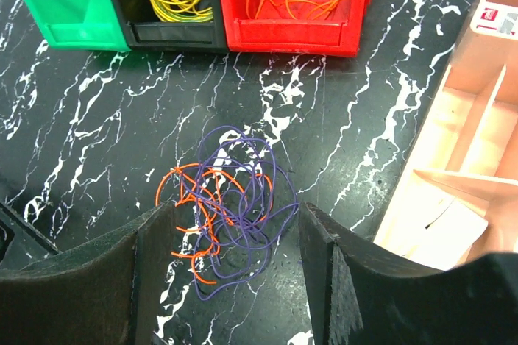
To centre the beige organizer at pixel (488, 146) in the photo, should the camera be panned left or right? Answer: right
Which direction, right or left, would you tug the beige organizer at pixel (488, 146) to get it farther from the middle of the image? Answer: right
